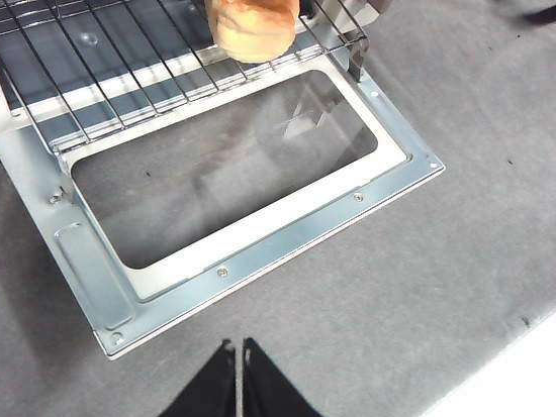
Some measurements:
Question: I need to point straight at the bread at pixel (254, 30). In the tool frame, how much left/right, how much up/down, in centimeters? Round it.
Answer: right: 1 cm, then up: 10 cm

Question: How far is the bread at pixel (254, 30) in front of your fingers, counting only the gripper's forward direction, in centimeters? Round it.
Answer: about 22 cm

